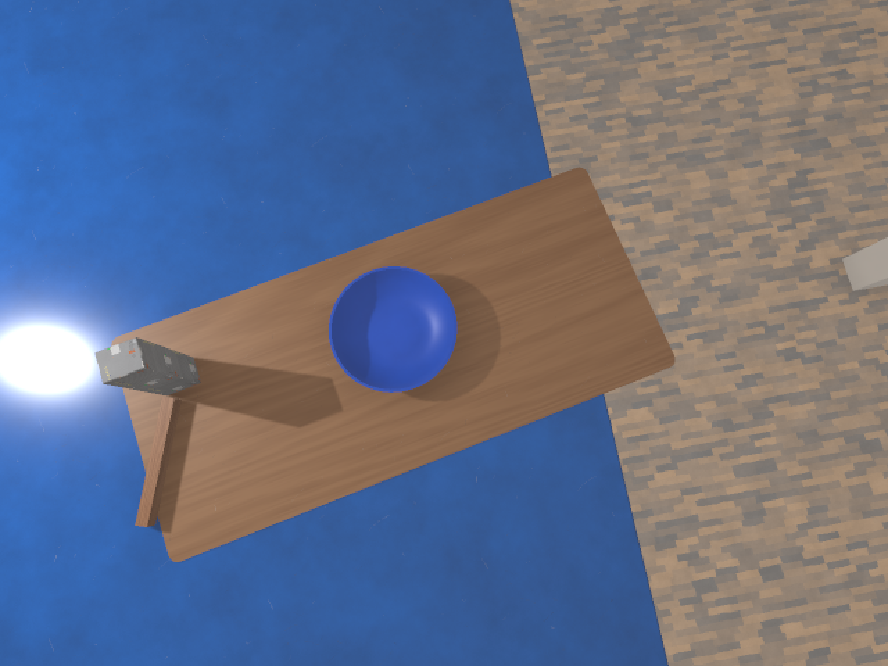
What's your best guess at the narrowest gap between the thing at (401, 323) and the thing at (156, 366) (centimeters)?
15 cm

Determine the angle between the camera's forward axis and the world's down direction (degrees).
11°

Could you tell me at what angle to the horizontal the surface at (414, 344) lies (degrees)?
0°

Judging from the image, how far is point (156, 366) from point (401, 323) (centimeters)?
25 cm

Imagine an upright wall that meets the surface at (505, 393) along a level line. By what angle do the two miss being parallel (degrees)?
90°

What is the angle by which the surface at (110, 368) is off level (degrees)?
0°

